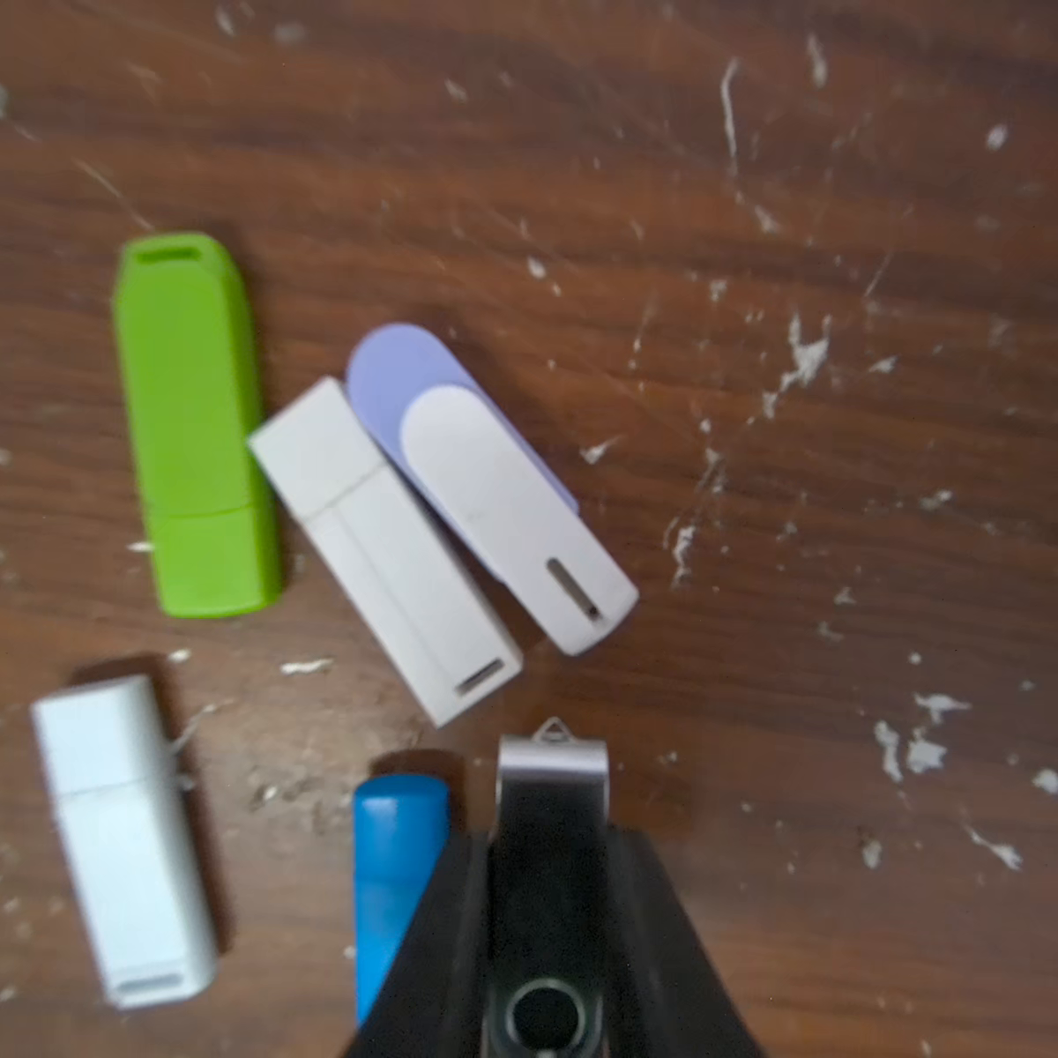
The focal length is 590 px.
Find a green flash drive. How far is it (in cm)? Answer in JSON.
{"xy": [179, 302], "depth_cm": 9.9}
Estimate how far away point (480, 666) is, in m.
0.104
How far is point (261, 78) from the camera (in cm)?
10.4
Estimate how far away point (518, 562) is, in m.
0.101
